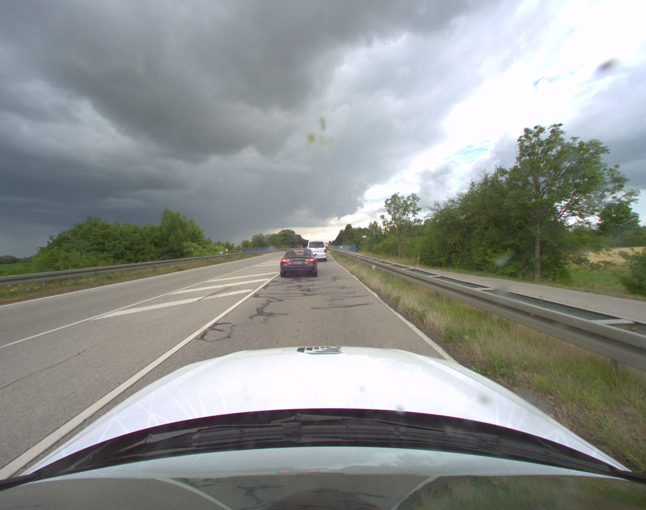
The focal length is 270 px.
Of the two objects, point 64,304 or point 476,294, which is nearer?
point 476,294

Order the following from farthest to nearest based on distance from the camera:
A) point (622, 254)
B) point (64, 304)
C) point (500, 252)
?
point (500, 252) > point (622, 254) > point (64, 304)

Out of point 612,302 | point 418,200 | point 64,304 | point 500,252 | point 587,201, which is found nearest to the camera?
point 612,302

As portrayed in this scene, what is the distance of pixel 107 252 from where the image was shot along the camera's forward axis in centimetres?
2058

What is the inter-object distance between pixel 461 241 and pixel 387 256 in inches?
507

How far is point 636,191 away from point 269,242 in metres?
67.8

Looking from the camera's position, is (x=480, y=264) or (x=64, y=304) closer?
(x=64, y=304)

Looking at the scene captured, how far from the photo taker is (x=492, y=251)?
15.7m

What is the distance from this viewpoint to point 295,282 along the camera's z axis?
1162cm

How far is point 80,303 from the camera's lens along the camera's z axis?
760cm

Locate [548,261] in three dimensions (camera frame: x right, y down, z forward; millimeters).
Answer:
(9598, 234, 11900)

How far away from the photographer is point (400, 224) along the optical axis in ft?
85.4

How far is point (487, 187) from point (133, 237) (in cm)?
2441

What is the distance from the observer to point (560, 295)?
7.76m

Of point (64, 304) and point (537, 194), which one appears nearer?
point (64, 304)

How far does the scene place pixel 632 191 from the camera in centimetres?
957

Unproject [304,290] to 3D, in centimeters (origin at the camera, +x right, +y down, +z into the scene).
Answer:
(-67, 121, 938)

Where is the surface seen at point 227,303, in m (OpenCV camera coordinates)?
(-2.59, 1.28, 7.31)

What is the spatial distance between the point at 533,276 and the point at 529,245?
4.08ft

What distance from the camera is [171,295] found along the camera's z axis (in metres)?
8.73

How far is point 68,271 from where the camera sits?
1022 centimetres

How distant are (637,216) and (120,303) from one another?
79.3m

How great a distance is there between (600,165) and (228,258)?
2890 cm
